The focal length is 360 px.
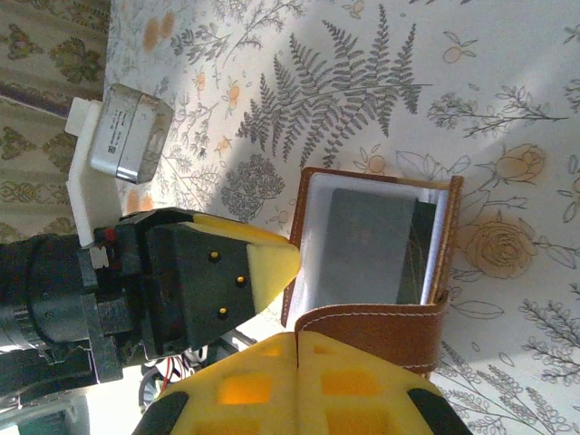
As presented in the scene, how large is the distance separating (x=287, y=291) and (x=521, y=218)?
0.429 ft

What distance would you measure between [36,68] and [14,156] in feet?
0.43

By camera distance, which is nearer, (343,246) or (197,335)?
(197,335)

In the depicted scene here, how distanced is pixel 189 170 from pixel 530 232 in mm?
287

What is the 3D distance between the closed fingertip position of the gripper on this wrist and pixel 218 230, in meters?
0.10

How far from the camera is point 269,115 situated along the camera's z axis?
27.0 centimetres

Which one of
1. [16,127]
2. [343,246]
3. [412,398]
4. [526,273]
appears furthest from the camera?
[16,127]

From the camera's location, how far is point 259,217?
277mm

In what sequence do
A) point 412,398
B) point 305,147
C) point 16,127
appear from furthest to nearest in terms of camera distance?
point 16,127
point 305,147
point 412,398

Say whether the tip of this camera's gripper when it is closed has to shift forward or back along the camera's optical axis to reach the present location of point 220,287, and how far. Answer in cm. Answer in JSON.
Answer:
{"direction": "forward", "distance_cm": 7.1}

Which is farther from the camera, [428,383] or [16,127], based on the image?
[16,127]

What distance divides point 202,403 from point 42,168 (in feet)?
2.00

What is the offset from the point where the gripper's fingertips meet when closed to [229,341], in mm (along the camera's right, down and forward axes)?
(-55, 70, 206)

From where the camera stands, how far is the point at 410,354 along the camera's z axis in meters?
0.13

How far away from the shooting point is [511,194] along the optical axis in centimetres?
15.9

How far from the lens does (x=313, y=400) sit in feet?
0.20

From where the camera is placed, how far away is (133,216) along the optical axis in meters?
0.20

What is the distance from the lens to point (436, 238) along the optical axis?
16.4 cm

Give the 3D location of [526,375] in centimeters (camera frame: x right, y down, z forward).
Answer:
(10.3, 7.0, 15.4)

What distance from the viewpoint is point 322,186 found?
206 millimetres

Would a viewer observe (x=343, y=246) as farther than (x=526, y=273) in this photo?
Yes

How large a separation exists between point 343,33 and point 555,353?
206 millimetres

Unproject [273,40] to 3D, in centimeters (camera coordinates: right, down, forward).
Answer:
(-1.5, -13.5, 26.9)

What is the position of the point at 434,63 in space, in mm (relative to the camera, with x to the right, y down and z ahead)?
(74, -80, 184)

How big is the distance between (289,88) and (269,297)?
15.7cm

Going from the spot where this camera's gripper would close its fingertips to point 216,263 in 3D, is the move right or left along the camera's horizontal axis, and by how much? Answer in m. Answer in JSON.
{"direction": "left", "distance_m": 0.036}

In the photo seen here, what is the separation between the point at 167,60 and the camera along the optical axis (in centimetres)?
38.3
